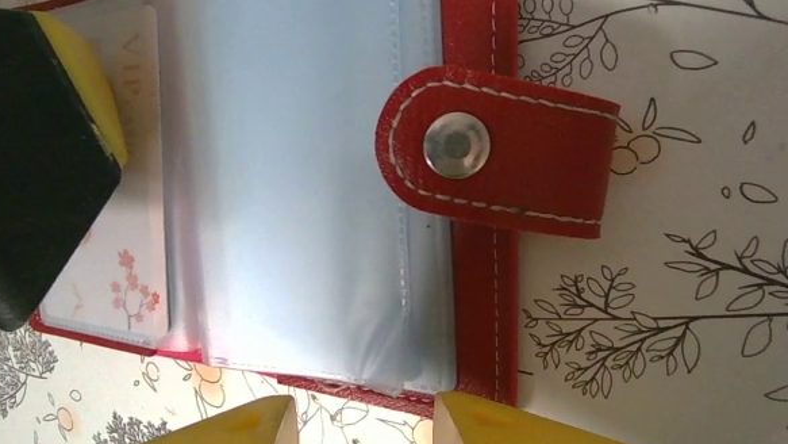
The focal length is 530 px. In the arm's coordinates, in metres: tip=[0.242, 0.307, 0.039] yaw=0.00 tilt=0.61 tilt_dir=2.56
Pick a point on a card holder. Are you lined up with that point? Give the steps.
Card holder: pixel (338, 264)
Going straight down, the gripper lands at: (412, 376)
Error right in the picture ≈ -0.015 m
Error up in the picture ≈ 0.023 m
Picture right, in the arm's axes = (cos(yaw), sin(yaw)) = (cos(0.00), sin(0.00)) = (1.000, 0.000)
Picture up, in the arm's axes = (-sin(yaw), cos(yaw)) = (0.000, 1.000)
Move = error right · picture right + error up · picture up = -0.015 · (1.000, 0.000) + 0.023 · (0.000, 1.000) = (-0.015, 0.023) m
Goal = tip + move = (0.242, 0.307) + (-0.015, 0.023) = (0.227, 0.330) m
Distance to move = √((-0.015)² + 0.023²) = 0.027 m
Lined up (within 0.02 m)? 0.027 ≥ 0.02, so no
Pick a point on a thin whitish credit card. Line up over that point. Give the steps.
Thin whitish credit card: pixel (107, 294)
Going straight down, the gripper lands at: (412, 376)
Error right in the picture ≈ -0.092 m
Error up in the picture ≈ 0.007 m
Picture right, in the arm's axes = (cos(yaw), sin(yaw)) = (cos(0.00), sin(0.00)) = (1.000, 0.000)
Picture up, in the arm's axes = (-sin(yaw), cos(yaw)) = (0.000, 1.000)
Move = error right · picture right + error up · picture up = -0.092 · (1.000, 0.000) + 0.007 · (0.000, 1.000) = (-0.092, 0.007) m
Goal = tip + move = (0.242, 0.307) + (-0.092, 0.007) = (0.150, 0.314) m
Distance to move = √((-0.092)² + 0.007²) = 0.092 m
Already lined up (within 0.02 m)? 0.092 ≥ 0.02, so no
